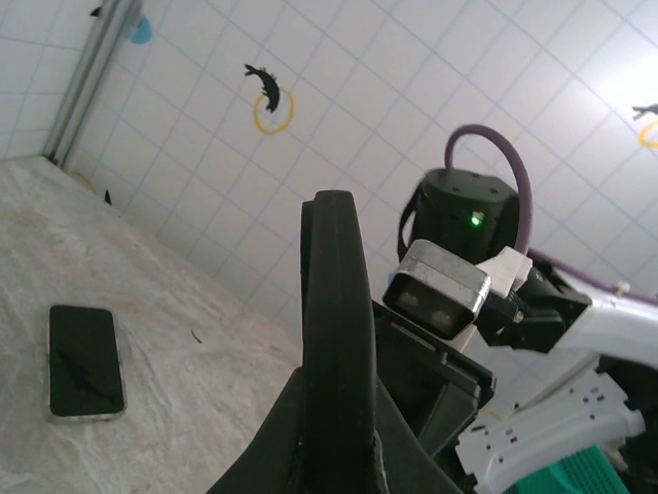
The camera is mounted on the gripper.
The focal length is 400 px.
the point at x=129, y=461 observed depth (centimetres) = 40
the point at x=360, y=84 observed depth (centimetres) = 65
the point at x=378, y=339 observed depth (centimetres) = 23
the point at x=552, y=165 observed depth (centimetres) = 66
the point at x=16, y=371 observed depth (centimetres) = 40
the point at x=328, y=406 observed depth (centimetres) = 6
